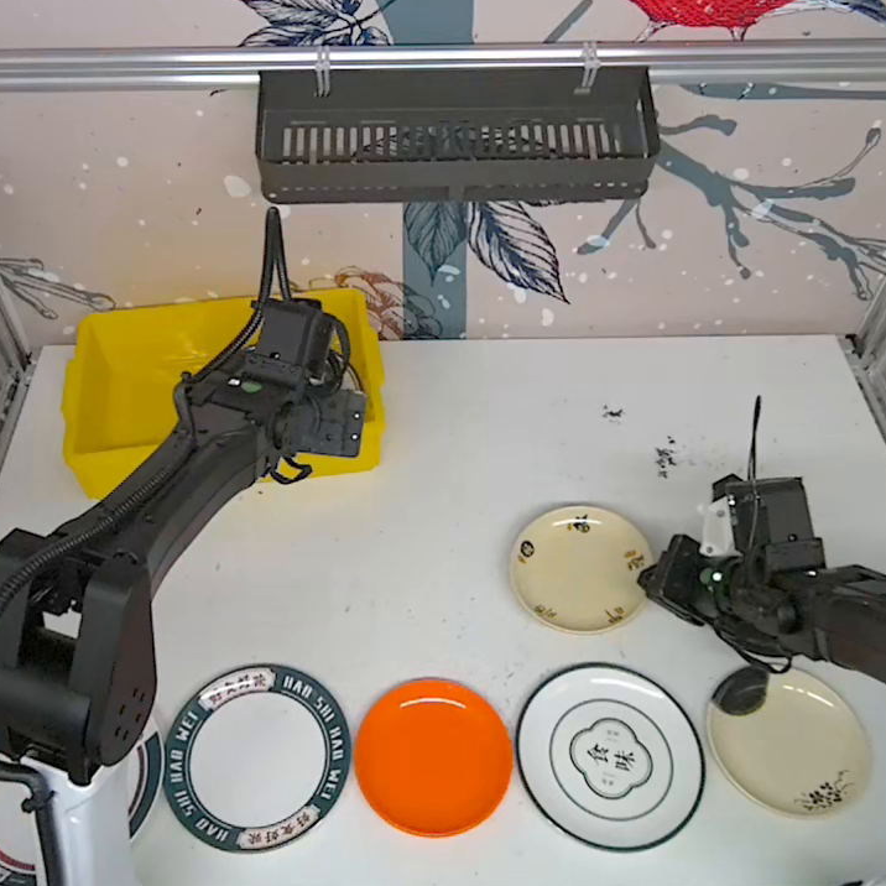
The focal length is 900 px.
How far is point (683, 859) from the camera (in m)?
0.821
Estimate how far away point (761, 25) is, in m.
0.968
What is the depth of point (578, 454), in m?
1.132
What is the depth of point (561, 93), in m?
0.970
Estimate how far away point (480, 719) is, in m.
0.886
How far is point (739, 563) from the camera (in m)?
0.810
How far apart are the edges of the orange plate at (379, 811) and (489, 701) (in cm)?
14.9
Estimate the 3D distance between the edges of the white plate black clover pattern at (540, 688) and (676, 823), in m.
0.170
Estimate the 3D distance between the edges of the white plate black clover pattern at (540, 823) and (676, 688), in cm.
19.6
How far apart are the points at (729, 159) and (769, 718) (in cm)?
64.3
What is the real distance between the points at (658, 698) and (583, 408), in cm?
41.2
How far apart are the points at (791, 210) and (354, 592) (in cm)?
72.6
